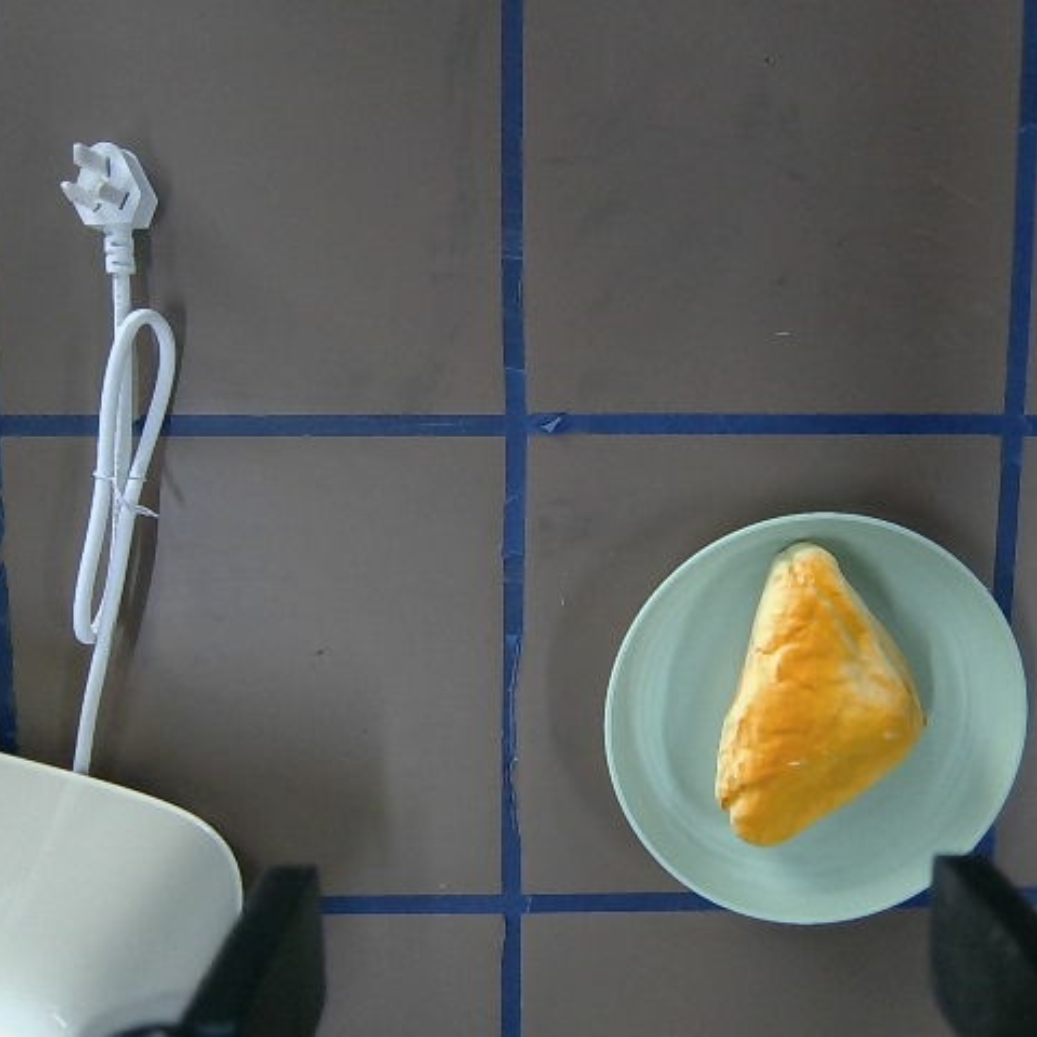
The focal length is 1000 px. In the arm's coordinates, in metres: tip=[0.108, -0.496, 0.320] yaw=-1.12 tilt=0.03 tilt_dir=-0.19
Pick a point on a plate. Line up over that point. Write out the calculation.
Plate: pixel (865, 858)
Where the gripper would land: (560, 594)
Offset right in the picture ≈ 0.147 m
Offset up in the picture ≈ -0.131 m
Picture right, in the arm's axes = (cos(yaw), sin(yaw)) = (cos(-1.12), sin(-1.12)) = (0.436, -0.900)
Picture up, in the arm's axes = (-sin(yaw), cos(yaw)) = (0.900, 0.436)
Move = offset right × picture right + offset up × picture up = 0.147 × (0.436, -0.900) + (-0.131) × (0.900, 0.436) = (-0.054, -0.189) m
Goal = tip + move = (0.108, -0.496) + (-0.054, -0.189) = (0.054, -0.685) m
Length of the move = √((-0.054)² + (-0.189)²) = 0.197 m
Already lined up (within 0.02 m)? 0.197 ≥ 0.02, so no
